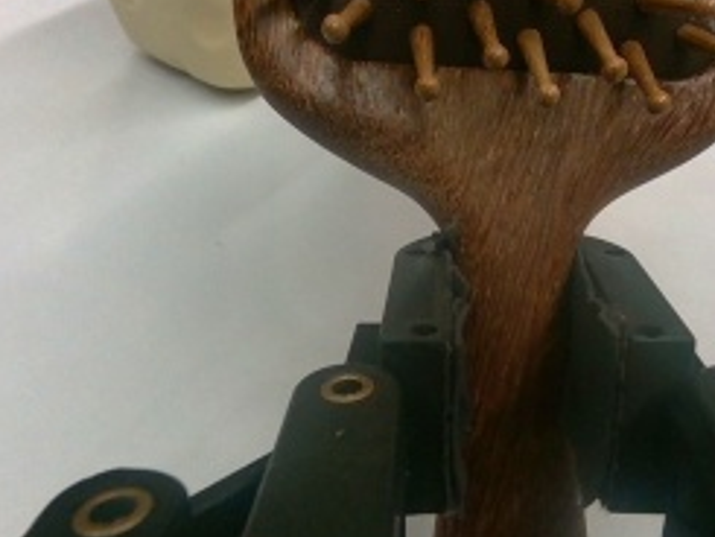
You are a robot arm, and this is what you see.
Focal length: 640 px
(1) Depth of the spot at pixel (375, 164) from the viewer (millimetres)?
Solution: It's roughly 96 millimetres from the lens.
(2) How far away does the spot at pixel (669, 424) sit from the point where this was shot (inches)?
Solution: 2.8 inches, roughly.
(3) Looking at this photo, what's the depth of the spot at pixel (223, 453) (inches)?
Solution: It's about 6.7 inches away.
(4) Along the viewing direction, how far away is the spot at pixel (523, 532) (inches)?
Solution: The spot at pixel (523, 532) sits about 3.2 inches away.
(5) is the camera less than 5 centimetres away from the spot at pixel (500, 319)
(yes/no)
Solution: no
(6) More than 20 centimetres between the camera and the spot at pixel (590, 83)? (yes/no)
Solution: no
